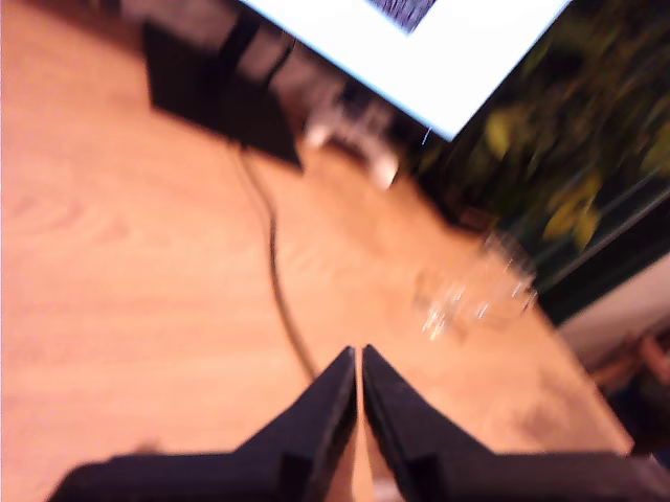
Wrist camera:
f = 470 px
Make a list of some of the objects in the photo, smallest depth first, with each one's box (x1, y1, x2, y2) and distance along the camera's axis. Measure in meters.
- computer monitor: [242, 0, 568, 140]; 0.542 m
- white game controller: [305, 104, 399, 189]; 0.668 m
- green plant: [442, 0, 670, 250]; 0.694 m
- clear glass mug: [415, 231, 537, 340]; 0.739 m

